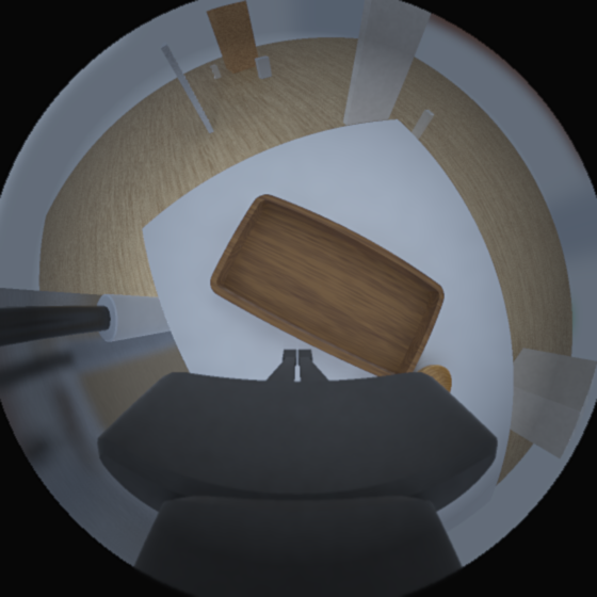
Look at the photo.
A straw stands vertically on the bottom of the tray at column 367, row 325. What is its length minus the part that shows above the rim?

2.3 cm

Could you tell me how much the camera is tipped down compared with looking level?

87°

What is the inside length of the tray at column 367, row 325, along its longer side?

25.6 cm

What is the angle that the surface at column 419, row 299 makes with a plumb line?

90°

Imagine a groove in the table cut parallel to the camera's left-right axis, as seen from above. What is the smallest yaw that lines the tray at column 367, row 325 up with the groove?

27°

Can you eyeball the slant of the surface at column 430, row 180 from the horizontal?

0°

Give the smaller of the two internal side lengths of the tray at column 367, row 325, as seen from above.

12.1 cm

